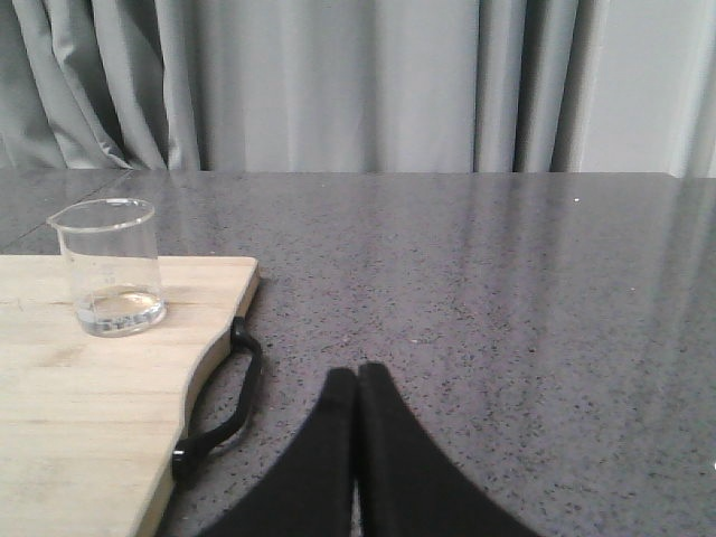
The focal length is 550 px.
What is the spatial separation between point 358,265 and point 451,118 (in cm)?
32.3

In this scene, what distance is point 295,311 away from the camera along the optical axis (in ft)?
1.15

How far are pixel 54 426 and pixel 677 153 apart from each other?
0.71 metres

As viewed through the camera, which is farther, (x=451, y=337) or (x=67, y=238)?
(x=451, y=337)

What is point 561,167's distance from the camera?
2.329ft

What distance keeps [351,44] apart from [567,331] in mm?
446

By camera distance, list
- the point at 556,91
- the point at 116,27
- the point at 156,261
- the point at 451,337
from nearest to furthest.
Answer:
the point at 156,261 < the point at 451,337 < the point at 116,27 < the point at 556,91

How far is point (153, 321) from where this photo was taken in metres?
0.30

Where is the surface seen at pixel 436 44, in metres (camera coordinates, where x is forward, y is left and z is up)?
(0.636, -0.086, 0.246)

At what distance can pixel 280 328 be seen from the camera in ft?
1.09

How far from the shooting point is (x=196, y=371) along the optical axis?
26.2 centimetres

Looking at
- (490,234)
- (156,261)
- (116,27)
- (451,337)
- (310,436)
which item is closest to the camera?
(310,436)

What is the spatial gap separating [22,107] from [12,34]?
0.08 m

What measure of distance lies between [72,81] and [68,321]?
0.44m

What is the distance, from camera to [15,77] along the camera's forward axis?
0.65 meters

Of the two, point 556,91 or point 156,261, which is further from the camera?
point 556,91

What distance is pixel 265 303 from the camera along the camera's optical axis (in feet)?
1.18

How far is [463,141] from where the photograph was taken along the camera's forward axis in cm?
67.9

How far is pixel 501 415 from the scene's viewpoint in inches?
10.12

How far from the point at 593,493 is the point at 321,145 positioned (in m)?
0.54

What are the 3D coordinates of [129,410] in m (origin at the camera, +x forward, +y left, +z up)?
(0.231, 0.097, -0.064)

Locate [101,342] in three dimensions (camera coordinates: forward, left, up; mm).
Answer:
(281, 133, -44)

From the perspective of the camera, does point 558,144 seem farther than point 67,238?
Yes
